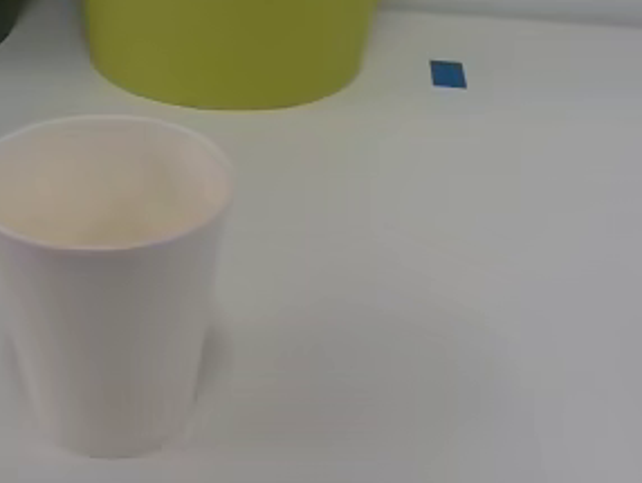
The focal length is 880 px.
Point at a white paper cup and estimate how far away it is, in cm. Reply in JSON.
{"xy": [106, 263], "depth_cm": 20.9}
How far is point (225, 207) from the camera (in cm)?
22.5
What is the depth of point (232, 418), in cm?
28.2
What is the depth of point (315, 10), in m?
0.432
